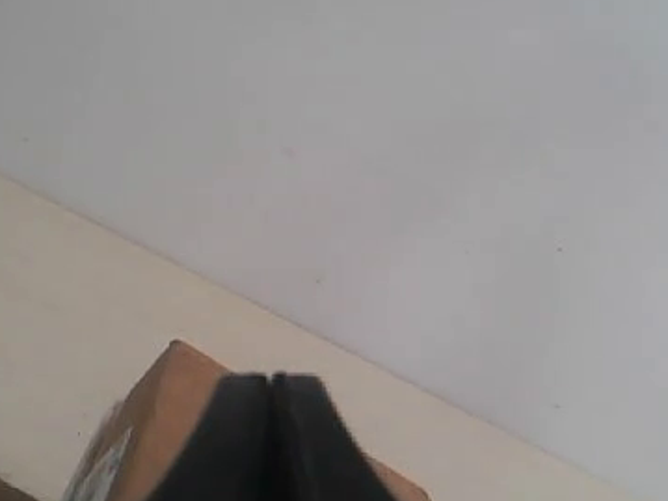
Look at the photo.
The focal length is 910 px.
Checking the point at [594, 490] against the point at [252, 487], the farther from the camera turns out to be the point at [594, 490].
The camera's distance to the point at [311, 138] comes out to 66.5 cm.
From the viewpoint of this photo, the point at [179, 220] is 68.6 cm away.
